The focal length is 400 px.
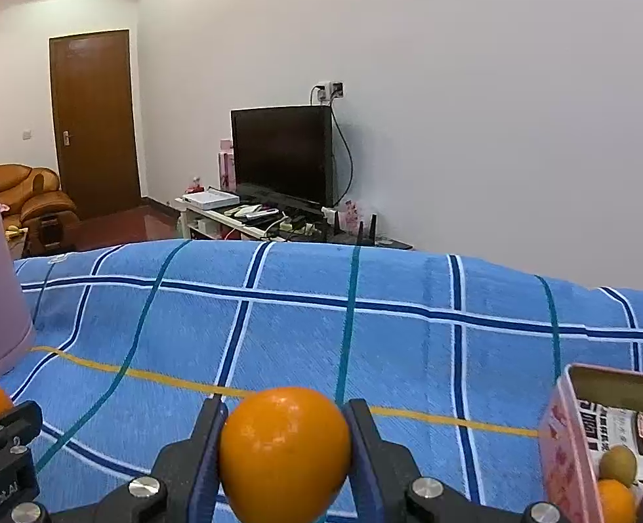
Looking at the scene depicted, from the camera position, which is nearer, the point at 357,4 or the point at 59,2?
the point at 357,4

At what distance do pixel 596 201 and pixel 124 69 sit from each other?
14.507 ft

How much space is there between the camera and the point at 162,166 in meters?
3.63

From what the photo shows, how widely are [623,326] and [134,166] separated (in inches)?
181.92

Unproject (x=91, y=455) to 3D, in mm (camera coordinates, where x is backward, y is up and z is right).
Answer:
(-185, -110, -132)

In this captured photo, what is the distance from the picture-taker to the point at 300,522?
0.09m

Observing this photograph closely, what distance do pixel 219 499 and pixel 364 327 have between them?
0.500ft

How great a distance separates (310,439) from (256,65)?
2.39 metres

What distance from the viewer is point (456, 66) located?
49.27 inches

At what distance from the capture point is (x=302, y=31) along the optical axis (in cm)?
178.6

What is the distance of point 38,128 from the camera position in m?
3.25

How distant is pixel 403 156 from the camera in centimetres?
153.5

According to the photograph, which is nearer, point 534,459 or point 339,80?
point 534,459

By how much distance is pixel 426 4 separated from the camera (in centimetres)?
125.4

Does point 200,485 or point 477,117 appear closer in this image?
point 200,485

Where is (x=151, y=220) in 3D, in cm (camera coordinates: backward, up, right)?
(-376.2, 44.1, -167.3)

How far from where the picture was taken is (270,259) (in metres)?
0.32
